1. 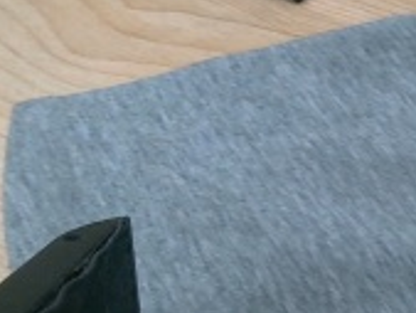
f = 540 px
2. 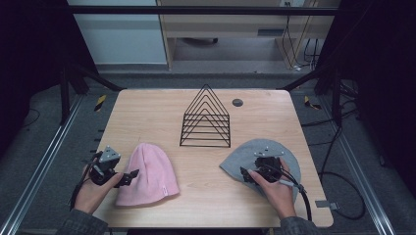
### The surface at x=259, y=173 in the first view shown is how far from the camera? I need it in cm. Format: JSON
{"answer_cm": 14.3}

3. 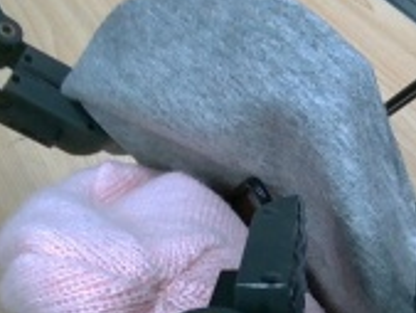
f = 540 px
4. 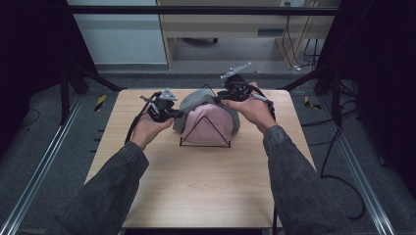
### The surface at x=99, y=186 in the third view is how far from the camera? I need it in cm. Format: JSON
{"answer_cm": 15.1}

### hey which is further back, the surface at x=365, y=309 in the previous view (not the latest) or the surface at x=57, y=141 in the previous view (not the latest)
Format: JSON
{"answer": "surface at x=57, y=141 in the previous view (not the latest)"}

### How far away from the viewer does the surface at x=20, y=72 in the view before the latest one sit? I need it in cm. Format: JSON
{"answer_cm": 19.8}

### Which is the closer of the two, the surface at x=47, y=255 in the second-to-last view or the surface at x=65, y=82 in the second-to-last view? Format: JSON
{"answer": "surface at x=47, y=255 in the second-to-last view"}

